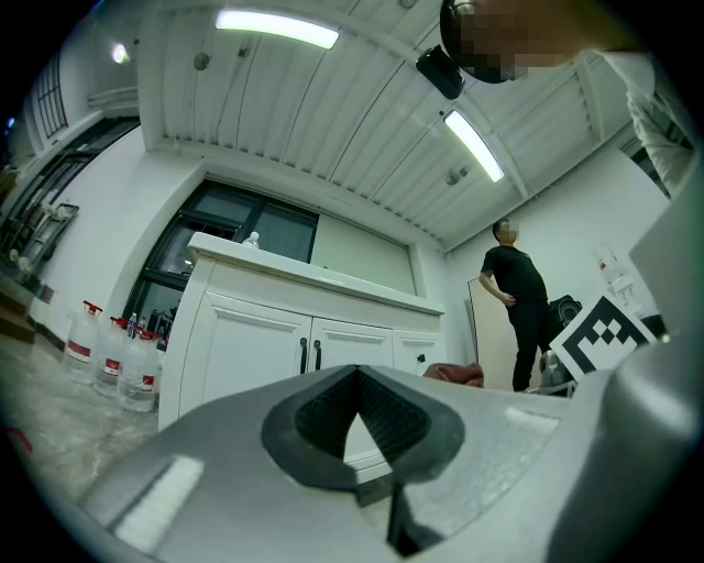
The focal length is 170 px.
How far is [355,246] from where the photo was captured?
236.4 cm

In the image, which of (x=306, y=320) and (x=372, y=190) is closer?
(x=306, y=320)

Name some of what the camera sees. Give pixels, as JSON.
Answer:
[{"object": "person", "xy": [517, 302]}]

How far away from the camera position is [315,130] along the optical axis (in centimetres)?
158.1

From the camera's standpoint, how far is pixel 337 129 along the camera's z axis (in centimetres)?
157.4

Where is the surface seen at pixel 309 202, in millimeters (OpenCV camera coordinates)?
(-610, -1167, 2259)

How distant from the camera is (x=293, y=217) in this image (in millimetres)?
2194

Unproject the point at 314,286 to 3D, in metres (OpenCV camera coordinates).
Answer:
(-0.115, 0.013, 0.503)

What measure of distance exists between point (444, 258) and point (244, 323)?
3.61 m

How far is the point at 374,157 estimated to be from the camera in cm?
188.3

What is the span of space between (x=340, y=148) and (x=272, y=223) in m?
1.33

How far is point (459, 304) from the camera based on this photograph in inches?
103.29

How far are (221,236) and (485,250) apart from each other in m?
3.98

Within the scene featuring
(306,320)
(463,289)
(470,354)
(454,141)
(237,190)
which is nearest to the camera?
(306,320)

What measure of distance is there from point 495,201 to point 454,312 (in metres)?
2.06

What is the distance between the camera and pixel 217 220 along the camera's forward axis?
157.9cm

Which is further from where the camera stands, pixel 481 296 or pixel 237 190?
pixel 481 296

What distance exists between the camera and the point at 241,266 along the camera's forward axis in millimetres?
411
